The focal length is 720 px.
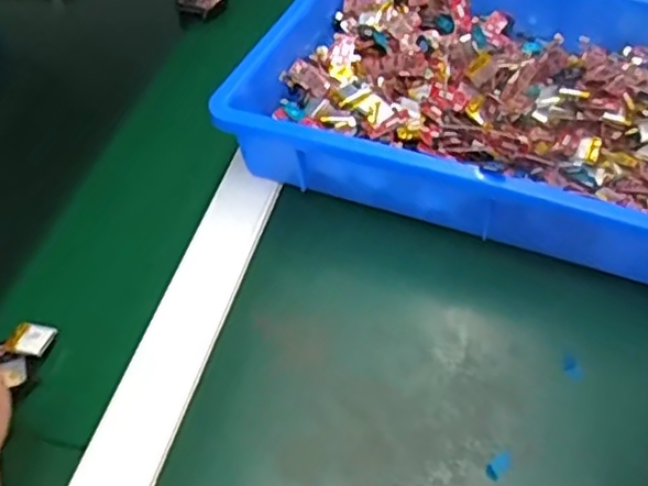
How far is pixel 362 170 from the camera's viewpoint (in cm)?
44.3

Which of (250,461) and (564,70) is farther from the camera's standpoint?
(564,70)

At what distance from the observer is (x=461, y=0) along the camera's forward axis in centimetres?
56.5

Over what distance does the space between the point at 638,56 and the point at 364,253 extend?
248mm

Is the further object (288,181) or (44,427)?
(288,181)

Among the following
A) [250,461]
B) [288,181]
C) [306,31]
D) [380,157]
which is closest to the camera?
[250,461]

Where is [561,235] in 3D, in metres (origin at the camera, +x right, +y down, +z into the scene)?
(0.143, -0.004, 0.415)

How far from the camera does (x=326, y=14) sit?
576mm

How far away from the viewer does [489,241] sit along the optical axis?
1.468ft

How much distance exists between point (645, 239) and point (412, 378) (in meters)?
0.153

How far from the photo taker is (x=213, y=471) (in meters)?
0.370

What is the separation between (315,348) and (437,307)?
7.7cm

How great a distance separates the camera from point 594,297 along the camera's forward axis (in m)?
0.425

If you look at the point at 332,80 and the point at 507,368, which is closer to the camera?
the point at 507,368

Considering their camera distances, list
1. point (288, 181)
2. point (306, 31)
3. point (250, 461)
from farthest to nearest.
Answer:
1. point (306, 31)
2. point (288, 181)
3. point (250, 461)

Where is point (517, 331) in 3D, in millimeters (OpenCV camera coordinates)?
(114, 52, 408)

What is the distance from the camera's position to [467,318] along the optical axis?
16.42 inches

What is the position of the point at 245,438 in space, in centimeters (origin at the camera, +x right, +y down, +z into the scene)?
(-3.9, 10.1, 37.7)

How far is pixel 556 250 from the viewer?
0.430 metres

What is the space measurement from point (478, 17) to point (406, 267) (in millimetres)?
255

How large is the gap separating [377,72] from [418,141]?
86mm

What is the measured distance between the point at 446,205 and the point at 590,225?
0.291 feet

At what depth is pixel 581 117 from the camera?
483 millimetres
